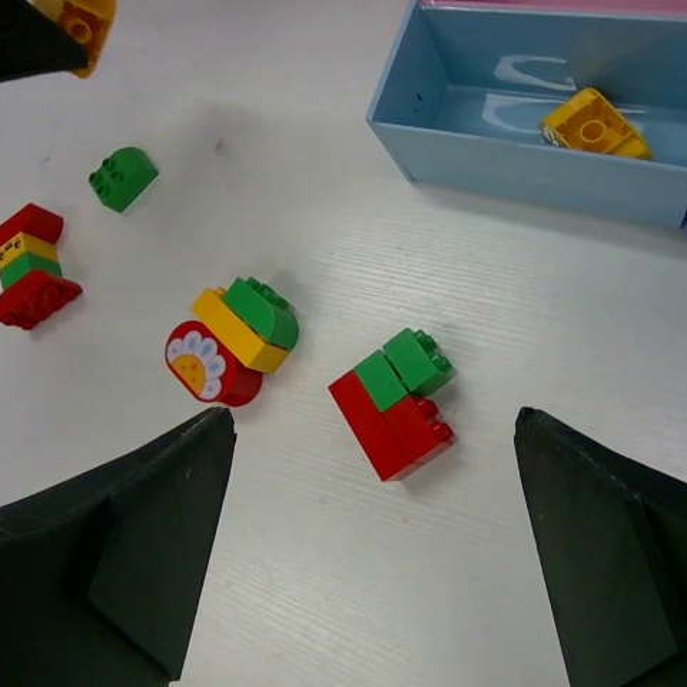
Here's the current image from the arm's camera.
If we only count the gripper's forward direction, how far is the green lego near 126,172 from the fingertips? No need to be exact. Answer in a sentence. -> Looking down the gripper's axis, the fingertips are behind the green lego near 126,172 by 0.30m.
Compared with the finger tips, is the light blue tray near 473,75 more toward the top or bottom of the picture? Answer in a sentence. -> The light blue tray near 473,75 is closer to the top edge than the finger tips.
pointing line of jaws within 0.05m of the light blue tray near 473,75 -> no
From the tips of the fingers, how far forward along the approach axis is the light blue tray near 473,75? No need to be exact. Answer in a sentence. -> In the gripper's forward direction, the gap from the tips to the light blue tray near 473,75 measures 0.27m.
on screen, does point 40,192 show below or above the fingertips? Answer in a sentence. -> In the photo, point 40,192 is above the fingertips.
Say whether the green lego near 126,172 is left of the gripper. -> yes
